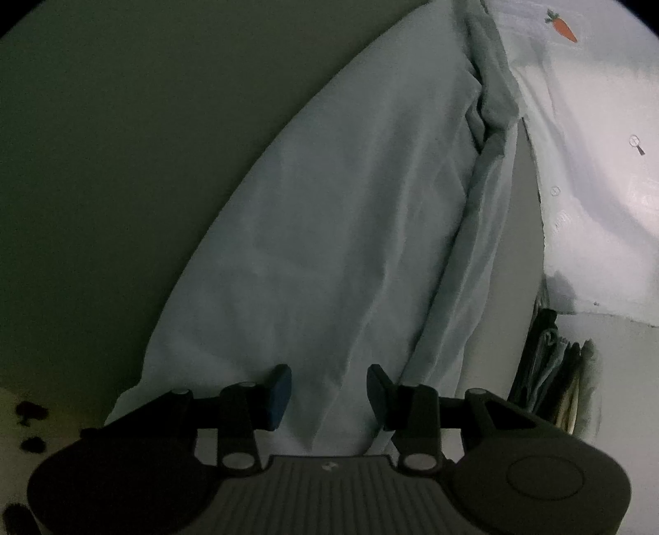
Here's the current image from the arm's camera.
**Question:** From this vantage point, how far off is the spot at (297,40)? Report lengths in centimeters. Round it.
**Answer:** 11 centimetres.

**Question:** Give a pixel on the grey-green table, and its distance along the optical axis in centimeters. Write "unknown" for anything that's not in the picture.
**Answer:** (123,156), 8 centimetres

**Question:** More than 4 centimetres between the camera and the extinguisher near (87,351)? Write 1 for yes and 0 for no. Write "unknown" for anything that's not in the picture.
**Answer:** unknown

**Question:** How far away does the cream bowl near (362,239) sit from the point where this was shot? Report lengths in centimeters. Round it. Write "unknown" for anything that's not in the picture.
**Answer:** unknown

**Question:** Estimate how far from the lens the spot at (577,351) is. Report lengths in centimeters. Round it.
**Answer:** 56 centimetres.

